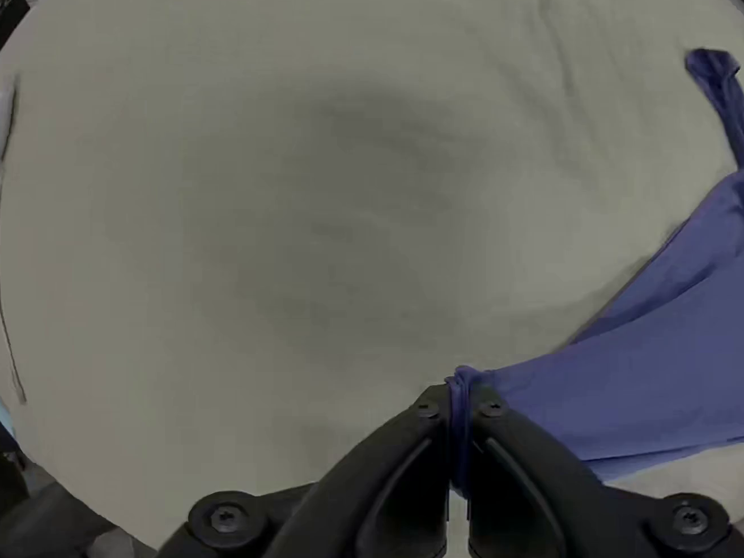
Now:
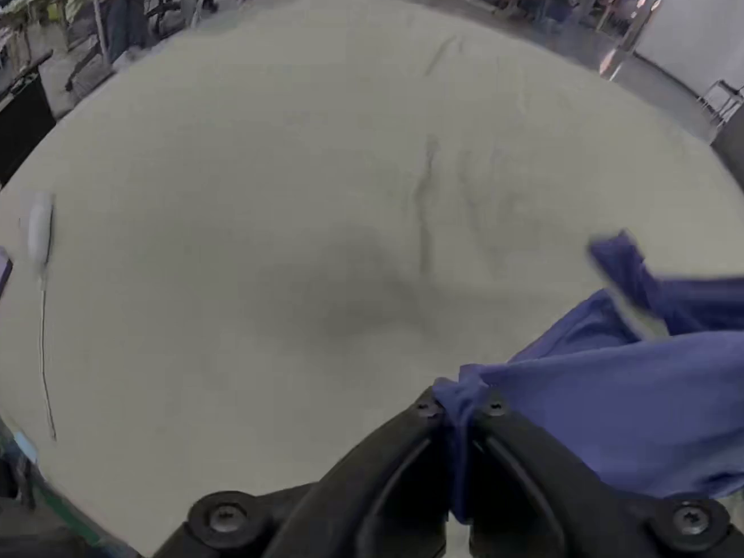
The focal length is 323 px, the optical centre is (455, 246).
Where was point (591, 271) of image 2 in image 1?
[719, 145]
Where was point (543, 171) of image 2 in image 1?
[660, 22]
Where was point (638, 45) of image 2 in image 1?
out of view
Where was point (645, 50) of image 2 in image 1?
out of view
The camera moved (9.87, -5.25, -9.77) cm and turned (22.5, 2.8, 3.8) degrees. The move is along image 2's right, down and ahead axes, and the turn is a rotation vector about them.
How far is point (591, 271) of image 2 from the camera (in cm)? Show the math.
Same point in image 1: (719, 145)
Lens distortion: too large to triangulate
Depth ≈ 42.0 cm
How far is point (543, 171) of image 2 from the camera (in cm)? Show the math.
Same point in image 1: (660, 22)
Lens distortion: too large to triangulate
Depth ≈ 51.9 cm
